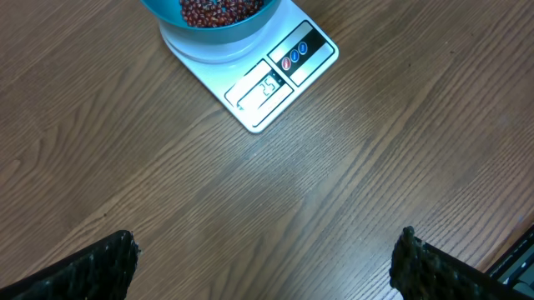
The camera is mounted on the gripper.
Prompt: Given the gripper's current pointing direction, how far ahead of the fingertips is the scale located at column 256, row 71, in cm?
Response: 26.8 centimetres

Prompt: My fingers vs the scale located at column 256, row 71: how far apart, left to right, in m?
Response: Left: 0.014 metres

